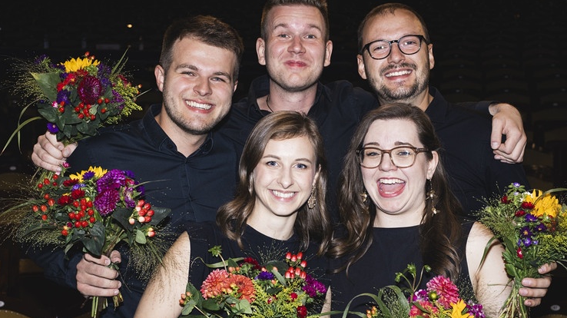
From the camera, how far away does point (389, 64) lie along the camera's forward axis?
3.46 metres

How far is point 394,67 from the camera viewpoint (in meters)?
3.45

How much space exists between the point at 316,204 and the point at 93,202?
88 cm

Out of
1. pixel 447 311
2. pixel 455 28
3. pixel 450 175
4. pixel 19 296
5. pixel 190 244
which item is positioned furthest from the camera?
pixel 455 28

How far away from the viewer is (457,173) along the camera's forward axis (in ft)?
11.1

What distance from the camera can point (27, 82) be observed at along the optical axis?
3202 millimetres

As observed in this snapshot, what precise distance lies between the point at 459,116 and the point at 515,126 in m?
0.29

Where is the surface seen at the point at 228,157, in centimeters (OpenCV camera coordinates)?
(-24, -1, 338)

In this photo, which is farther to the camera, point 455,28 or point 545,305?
point 455,28

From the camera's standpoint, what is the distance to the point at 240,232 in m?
2.90

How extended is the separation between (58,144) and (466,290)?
5.82 feet

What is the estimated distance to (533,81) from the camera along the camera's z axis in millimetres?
10729

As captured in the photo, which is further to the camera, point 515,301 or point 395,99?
point 395,99

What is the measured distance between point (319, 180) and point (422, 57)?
0.91 metres

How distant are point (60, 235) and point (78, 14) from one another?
54.5ft

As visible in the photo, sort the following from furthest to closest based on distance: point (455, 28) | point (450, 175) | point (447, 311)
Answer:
point (455, 28) > point (450, 175) > point (447, 311)

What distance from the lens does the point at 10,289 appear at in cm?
514

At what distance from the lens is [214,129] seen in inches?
139

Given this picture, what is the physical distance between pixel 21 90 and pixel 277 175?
1392mm

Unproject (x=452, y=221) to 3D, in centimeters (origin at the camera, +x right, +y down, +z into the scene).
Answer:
(64, 24, 285)

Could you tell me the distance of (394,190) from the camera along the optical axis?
2.85m

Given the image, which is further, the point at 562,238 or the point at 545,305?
the point at 545,305

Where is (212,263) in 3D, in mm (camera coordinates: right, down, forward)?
(-250, 369, 2679)
